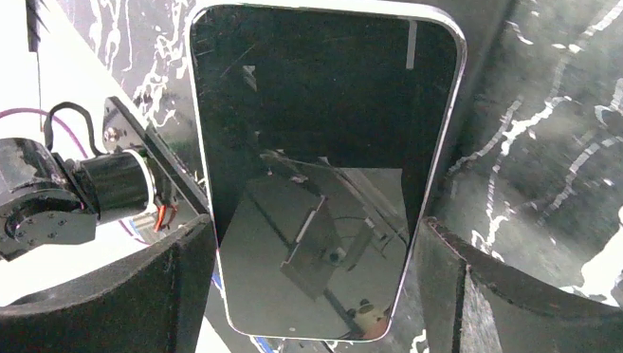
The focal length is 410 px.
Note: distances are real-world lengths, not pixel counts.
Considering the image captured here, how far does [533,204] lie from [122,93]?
15.50 inches

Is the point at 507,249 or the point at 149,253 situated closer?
the point at 149,253

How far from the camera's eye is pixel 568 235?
0.164 meters

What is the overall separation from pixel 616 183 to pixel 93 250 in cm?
64.5

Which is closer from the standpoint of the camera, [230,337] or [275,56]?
[275,56]

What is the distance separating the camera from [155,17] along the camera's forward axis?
1.139ft

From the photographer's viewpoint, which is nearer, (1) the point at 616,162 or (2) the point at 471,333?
(2) the point at 471,333

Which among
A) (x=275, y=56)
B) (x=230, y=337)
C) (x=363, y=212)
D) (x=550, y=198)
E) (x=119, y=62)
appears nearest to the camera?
(x=275, y=56)

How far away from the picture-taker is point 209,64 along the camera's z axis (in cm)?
10.7

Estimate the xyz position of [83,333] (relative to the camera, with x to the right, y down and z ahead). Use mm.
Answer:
(-38, 26, 70)

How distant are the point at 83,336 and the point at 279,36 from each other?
0.075m

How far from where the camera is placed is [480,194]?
18.7 centimetres

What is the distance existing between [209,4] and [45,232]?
0.299m

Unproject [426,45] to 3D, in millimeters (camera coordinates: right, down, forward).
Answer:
(28, -32, 100)

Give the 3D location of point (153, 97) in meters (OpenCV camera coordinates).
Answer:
(-0.144, -0.072, 0.383)

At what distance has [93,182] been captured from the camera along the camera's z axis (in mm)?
359

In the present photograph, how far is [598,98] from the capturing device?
146 millimetres

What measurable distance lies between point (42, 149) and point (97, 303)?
1.071ft

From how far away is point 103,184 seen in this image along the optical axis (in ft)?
1.195

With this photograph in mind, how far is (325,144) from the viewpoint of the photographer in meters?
0.120

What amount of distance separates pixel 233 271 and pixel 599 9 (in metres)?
0.166

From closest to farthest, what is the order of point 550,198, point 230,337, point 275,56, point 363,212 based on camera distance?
point 275,56
point 363,212
point 550,198
point 230,337

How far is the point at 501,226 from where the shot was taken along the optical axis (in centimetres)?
18.3
